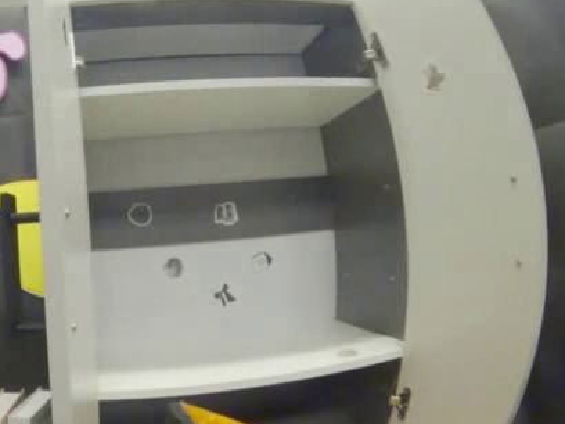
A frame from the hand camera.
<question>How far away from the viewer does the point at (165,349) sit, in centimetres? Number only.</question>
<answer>82.1</answer>
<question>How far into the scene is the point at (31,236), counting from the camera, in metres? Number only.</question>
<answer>0.900</answer>
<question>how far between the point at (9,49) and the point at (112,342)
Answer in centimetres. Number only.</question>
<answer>91.3</answer>
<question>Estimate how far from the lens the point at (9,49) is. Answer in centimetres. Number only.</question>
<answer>95.3</answer>
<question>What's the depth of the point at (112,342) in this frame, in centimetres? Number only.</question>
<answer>77.7</answer>
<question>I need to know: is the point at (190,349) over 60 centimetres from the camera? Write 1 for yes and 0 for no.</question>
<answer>1</answer>
